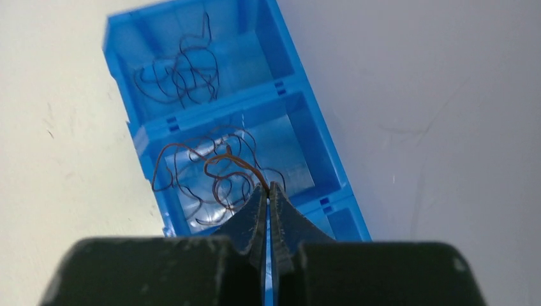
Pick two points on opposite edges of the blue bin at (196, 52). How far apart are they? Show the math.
Physical size ≈ 24.3 cm
Edge pixels: (114, 78), (284, 23)
Apparent size = √((284 - 114)² + (78 - 23)²) = 179 px
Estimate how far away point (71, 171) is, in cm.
40.8
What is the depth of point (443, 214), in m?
0.18
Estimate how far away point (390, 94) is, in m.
0.20
